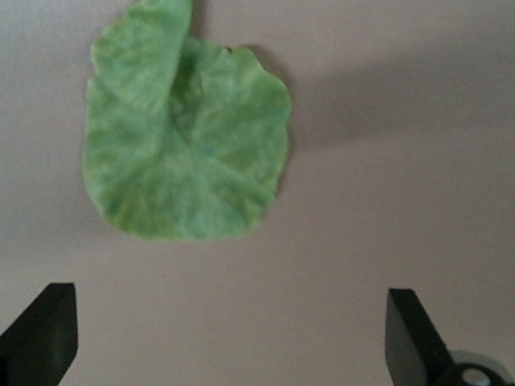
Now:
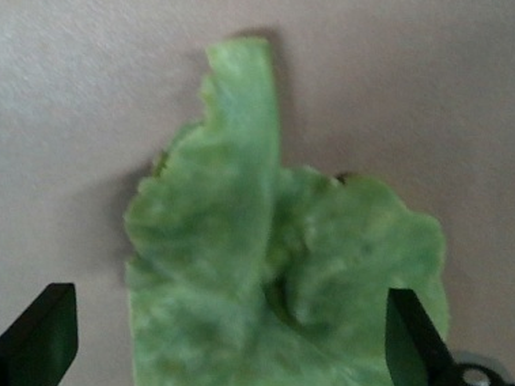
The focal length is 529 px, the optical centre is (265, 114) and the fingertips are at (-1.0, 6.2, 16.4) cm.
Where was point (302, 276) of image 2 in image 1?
[199, 112]
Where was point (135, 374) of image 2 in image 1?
[83, 159]
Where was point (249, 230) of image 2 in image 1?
[165, 69]
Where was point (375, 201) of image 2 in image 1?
[246, 64]
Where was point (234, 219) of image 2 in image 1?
[157, 60]
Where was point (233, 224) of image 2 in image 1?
[156, 64]
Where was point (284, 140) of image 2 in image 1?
[196, 19]
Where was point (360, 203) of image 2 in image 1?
[237, 64]
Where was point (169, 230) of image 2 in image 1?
[117, 63]
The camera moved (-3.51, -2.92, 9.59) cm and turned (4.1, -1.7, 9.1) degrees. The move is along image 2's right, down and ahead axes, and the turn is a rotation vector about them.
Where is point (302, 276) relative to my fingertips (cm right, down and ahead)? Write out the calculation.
In image 1: (199, 112)
Lens distortion: small
Without the rotation = (199, 112) rotated by (-4.1, 1.7, -9.1) degrees = (218, 159)
Parallax in y = 159 − 276 = -117 px
Pixels from centre = 159 − 114 = 45 px
Depth = (focal length × move down − pixels from centre × move ahead) ÷ parallax = (529 × (-2.92) − 45 × 9.59) ÷ (-117) = (-1544.68 − 431.55) ÷ (-117) = -1976.23 ÷ (-117) = 16.9 cm
Right of the camera = (x − centre x) × depth ÷ focal length = (302 − 265) × 16.9 ÷ 529 = 1.2 cm
Down from the camera = (y − centre y) × depth ÷ focal length = (276 − 114) × 16.9 ÷ 529 = 5.2 cm
Offset = (right, down, depth) − fingertips = (1.2, 5.2, 16.9) − (-1.0, 6.2, 16.4) = (2.2, -1.0, 0.5) cm
Between the fingers? maybe
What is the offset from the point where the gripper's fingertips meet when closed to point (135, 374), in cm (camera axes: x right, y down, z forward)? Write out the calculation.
In image 1: (83, 159)
Lens distortion: small
Without the rotation = (83, 159) rotated by (-4.1, 1.7, -9.1) degrees = (111, 224)
Parallax in y = 224 − 374 = -150 px
Pixels from centre = 224 − 114 = 110 px
Depth = (focal length × move down − pixels from centre × move ahead) ÷ parallax = (529 × (-2.92) − 110 × 9.59) ÷ (-150) = (-1544.68 − 1054.9) ÷ (-150) = -2599.58 ÷ (-150) = 17.3 cm
Right of the camera = (x − centre x) × depth ÷ focal length = (135 − 265) × 17.3 ÷ 529 = -4.3 cm
Down from the camera = (y − centre y) × depth ÷ focal length = (374 − 114) × 17.3 ÷ 529 = 8.5 cm
Offset = (right, down, depth) − fingertips = (-4.3, 8.5, 17.3) − (-1.0, 6.2, 16.4) = (-3.3, 2.3, 0.9) cm
Between the fingers? no
